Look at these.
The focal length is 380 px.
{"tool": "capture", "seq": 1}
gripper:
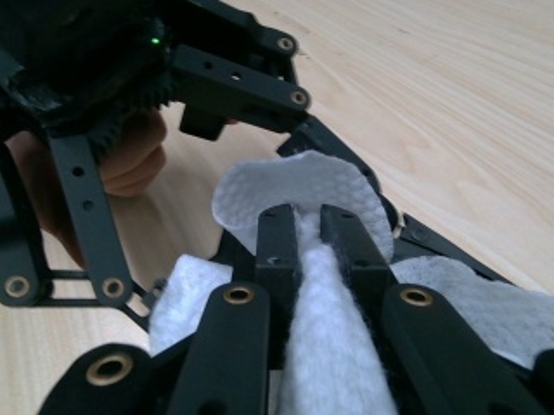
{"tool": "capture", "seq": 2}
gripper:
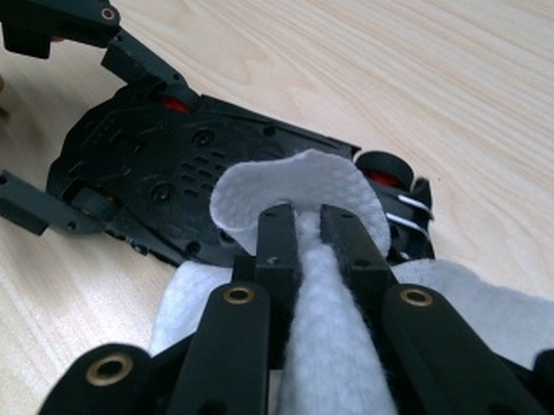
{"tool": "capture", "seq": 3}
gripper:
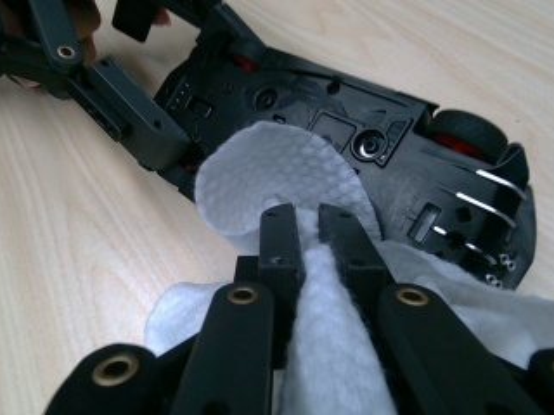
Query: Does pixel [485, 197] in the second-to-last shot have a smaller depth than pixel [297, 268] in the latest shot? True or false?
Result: False
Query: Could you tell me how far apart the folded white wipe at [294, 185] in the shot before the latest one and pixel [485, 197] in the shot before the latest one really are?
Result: ~10.2 centimeters
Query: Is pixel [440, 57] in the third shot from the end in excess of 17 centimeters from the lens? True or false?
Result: True
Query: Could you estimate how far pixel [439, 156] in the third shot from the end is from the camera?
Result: ~21.2 centimeters
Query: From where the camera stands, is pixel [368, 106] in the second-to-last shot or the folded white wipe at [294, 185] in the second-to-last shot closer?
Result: The folded white wipe at [294, 185] in the second-to-last shot
